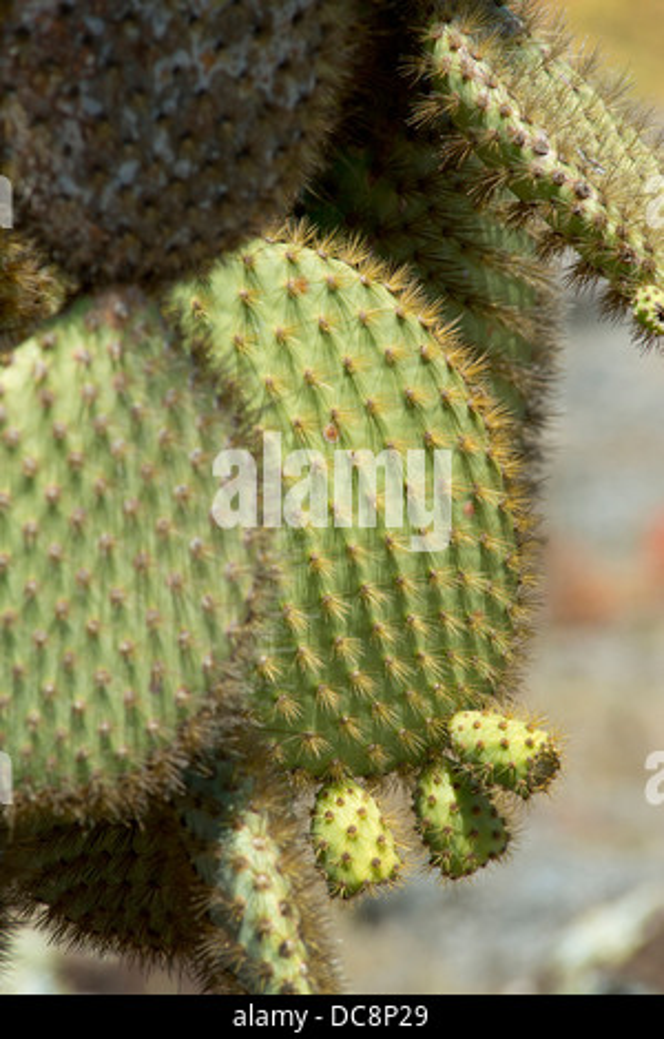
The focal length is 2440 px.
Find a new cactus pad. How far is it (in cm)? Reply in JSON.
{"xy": [353, 840], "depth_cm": 129.9}
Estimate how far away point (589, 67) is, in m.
1.397
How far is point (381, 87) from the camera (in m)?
1.356
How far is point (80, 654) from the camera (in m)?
1.142
